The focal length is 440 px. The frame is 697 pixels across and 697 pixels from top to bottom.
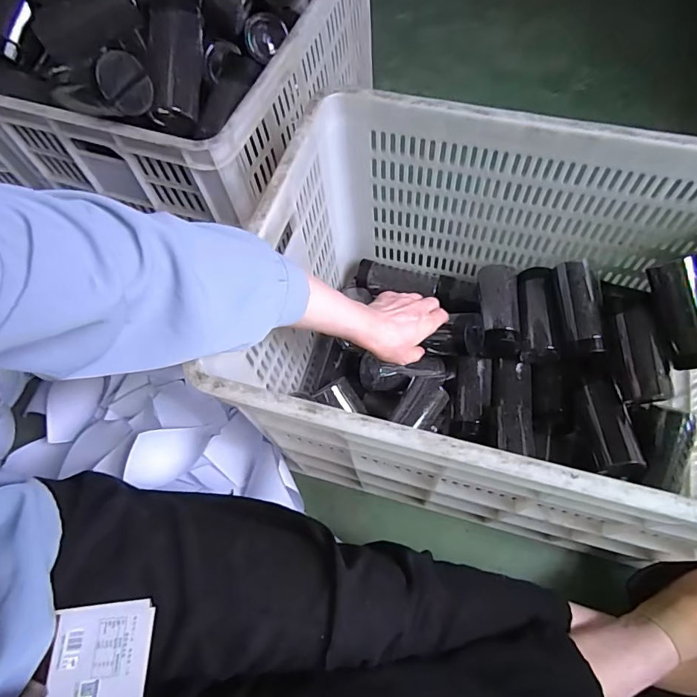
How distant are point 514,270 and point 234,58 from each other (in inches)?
19.85

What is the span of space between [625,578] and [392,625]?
39.9 centimetres

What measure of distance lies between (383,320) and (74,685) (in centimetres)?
43.6

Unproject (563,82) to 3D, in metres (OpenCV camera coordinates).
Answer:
(0.529, -0.645, 1.095)

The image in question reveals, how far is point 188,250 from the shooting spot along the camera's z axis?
32.1 centimetres

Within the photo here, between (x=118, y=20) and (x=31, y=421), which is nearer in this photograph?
(x=118, y=20)

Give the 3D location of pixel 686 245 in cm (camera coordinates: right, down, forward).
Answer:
(45.6, -13.7, 58.0)

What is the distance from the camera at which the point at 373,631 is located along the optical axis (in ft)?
1.233

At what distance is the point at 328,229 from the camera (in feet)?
2.303

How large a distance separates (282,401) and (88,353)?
0.489 feet

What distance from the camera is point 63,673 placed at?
1.140 feet

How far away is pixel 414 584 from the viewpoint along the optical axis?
1.319 ft

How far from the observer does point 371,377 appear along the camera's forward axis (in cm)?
66.5

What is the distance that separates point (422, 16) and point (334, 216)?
841mm

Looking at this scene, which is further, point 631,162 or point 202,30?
point 202,30

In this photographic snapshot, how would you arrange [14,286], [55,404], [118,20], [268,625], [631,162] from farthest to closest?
[55,404]
[118,20]
[631,162]
[268,625]
[14,286]

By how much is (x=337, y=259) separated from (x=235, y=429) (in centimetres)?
33.3

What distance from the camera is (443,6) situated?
47.45 inches

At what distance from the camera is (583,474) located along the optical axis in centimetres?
33.5

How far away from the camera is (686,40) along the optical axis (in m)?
1.302

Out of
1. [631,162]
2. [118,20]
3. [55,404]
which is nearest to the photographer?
[631,162]

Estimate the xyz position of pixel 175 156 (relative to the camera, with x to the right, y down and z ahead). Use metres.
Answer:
(-0.217, -0.242, 0.592)

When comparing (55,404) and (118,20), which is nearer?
(118,20)
